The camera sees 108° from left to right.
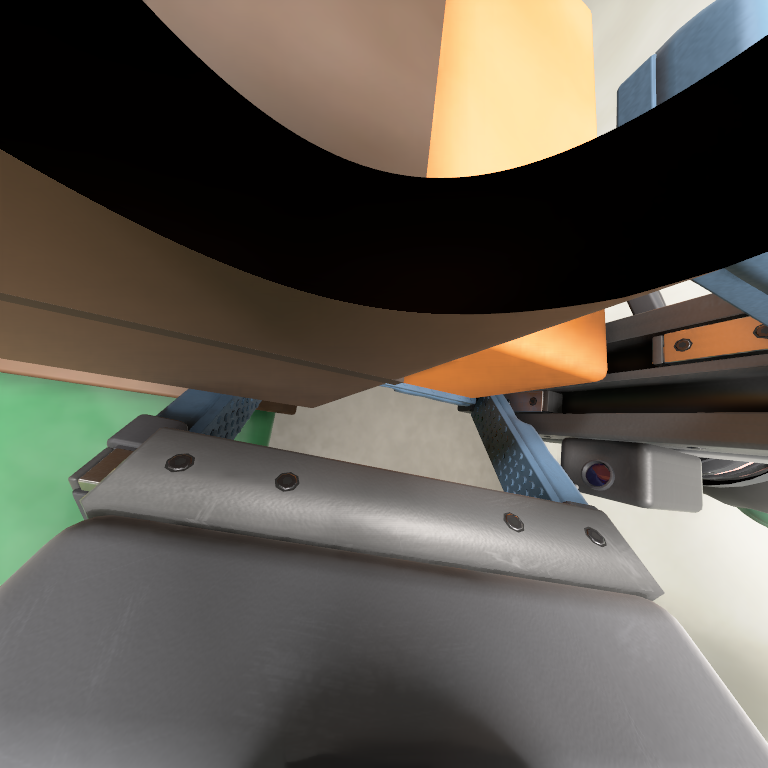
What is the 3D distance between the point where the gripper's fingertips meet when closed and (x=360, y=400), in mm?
801

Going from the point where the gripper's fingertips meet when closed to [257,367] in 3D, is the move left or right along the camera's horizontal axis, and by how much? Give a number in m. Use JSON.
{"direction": "left", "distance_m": 0.020}

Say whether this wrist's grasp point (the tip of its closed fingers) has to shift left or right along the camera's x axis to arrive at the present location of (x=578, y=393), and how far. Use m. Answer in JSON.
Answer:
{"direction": "right", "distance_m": 0.089}

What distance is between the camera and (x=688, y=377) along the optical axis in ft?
0.29

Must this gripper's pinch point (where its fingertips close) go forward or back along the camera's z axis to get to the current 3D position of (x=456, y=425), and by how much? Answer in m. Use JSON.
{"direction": "forward", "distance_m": 0.944}

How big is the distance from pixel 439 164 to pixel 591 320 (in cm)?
6.9

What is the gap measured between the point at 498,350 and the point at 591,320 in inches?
1.65

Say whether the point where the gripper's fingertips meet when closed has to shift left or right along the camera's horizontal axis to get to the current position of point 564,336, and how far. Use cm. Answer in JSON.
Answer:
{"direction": "right", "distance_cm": 5.6}

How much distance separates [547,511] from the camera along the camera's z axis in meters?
0.07

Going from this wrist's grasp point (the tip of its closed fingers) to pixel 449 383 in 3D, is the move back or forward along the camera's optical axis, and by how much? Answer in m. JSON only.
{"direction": "back", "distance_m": 0.029}

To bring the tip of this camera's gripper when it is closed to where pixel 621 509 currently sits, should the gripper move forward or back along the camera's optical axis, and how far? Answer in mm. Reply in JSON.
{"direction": "forward", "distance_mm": 790}

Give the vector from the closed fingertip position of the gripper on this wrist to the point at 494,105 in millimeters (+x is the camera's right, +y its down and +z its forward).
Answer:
(35, -86, -65)

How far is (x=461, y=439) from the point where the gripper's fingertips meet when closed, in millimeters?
1017

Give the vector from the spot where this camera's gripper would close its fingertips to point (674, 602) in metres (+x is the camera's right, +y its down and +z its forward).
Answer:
(0.827, 0.624, 0.639)

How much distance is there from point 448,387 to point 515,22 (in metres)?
0.14

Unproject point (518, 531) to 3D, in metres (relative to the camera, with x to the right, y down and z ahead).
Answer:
(0.029, 0.032, 0.061)

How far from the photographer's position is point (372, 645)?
0.04 m

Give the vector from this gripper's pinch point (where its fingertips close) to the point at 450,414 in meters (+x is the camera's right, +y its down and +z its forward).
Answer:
(0.261, 0.122, 0.940)

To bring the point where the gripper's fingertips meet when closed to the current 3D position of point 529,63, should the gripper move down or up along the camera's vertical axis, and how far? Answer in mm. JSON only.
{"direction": "up", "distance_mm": 113}

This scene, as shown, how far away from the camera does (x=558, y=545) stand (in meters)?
0.06
